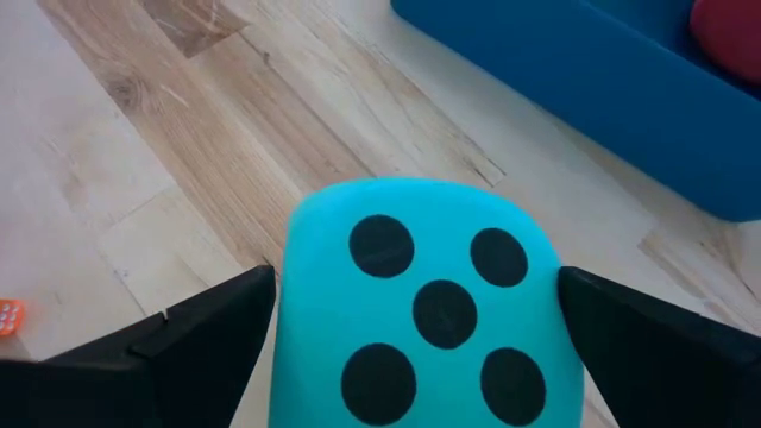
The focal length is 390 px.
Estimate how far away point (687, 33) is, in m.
0.235
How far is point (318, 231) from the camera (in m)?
0.099
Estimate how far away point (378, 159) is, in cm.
19.8
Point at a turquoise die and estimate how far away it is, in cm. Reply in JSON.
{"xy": [423, 344], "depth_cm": 9.1}
